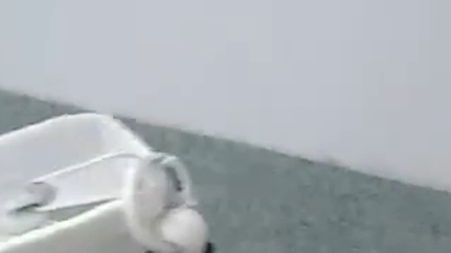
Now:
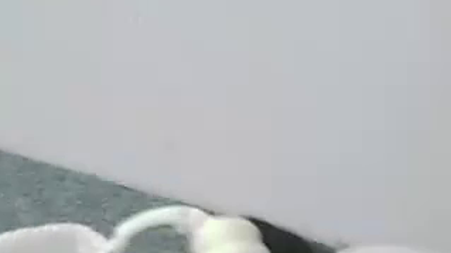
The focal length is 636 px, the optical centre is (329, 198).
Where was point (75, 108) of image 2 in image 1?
[73, 44]
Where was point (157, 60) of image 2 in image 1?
out of view
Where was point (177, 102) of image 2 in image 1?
[171, 33]
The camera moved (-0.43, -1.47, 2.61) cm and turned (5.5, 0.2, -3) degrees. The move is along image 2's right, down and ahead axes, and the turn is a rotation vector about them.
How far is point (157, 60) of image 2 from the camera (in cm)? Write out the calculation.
Same point in image 1: out of view, so can't triangulate
Estimated depth: about 46.2 cm
